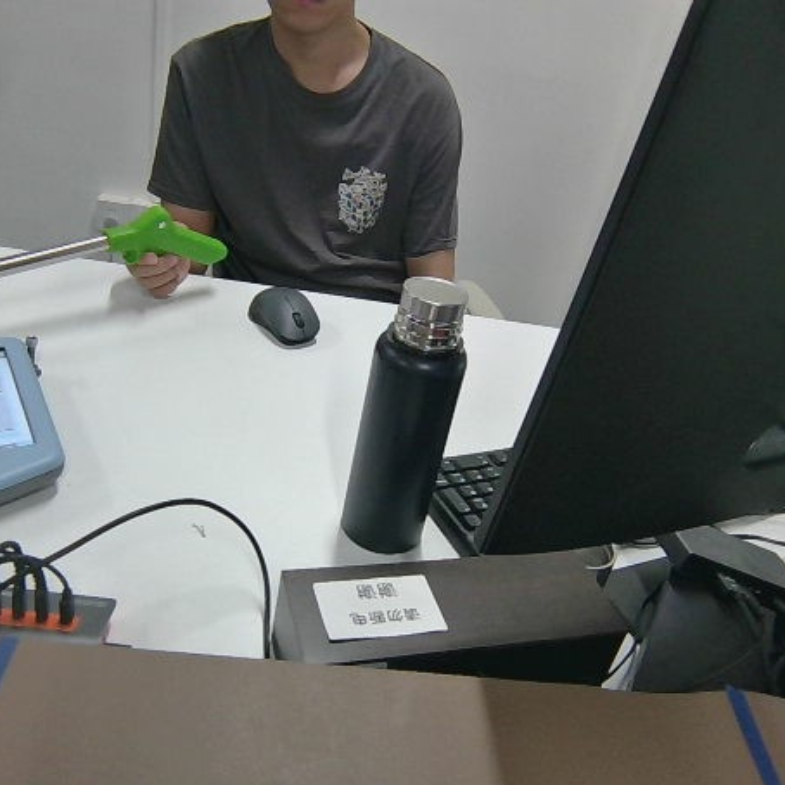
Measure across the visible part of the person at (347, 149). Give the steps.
Actual size ~ 46.2 cm
Opposite edges: (158, 139), (460, 156)
Size in pixels = sqrt((460 - 158)**2 + (156 - 139)**2) = 302 px
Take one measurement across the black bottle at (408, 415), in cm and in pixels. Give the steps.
Actual size ~ 7.2 cm
Opposite edges: (363, 404), (451, 426)
Size in pixels = sqrt((451 - 363)**2 + (426 - 404)**2) = 91 px
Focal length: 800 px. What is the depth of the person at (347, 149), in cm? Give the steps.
Depth = focal length * actual size / size in pixels = 800 * 46.2 / 302 = 122.4 cm
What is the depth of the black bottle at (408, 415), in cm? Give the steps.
Depth = focal length * actual size / size in pixels = 800 * 7.2 / 91 = 63.3 cm
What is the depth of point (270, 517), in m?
0.67
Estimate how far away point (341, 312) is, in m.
1.01
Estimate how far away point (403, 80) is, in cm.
117.9
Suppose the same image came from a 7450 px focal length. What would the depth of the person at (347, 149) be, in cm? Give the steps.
Depth = focal length * actual size / size in pixels = 7450 * 46.2 / 302 = 1139.7 cm
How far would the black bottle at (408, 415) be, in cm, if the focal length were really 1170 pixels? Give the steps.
Depth = focal length * actual size / size in pixels = 1170 * 7.2 / 91 = 92.6 cm
